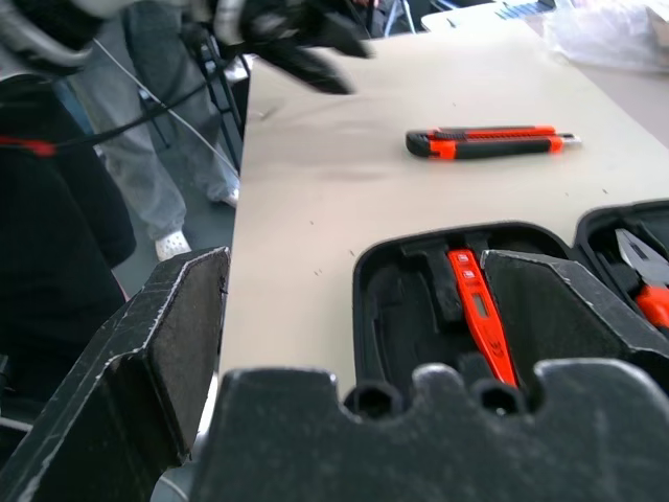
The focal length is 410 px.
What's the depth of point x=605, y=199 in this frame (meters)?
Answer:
approximately 0.324m
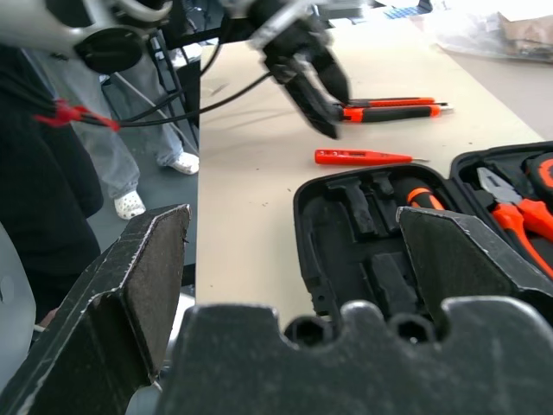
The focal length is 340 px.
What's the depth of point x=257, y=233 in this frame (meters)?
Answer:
approximately 0.321m
